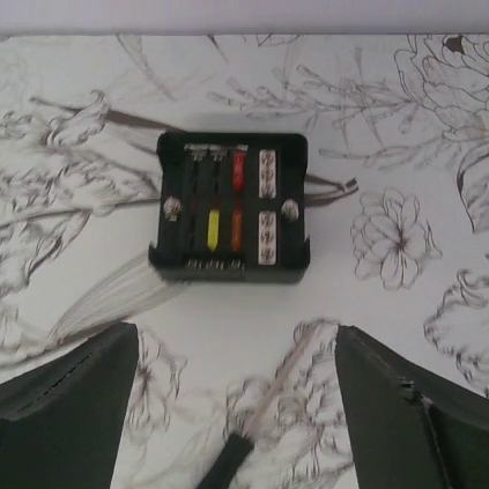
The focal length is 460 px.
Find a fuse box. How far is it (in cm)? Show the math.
Pixel: (230, 226)
Opposite edges: (228, 280), (231, 133)
Size in the image = √((231 − 228)² + (280 − 133)²) = 147 px
True size ≈ 8.7 cm
Distance from the camera = focal length × true size ÷ size in the image = 460 × 8.7 ÷ 147 = 27.2 cm
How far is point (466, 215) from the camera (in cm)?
28.5
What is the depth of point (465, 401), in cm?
8.5
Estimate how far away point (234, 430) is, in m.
0.254
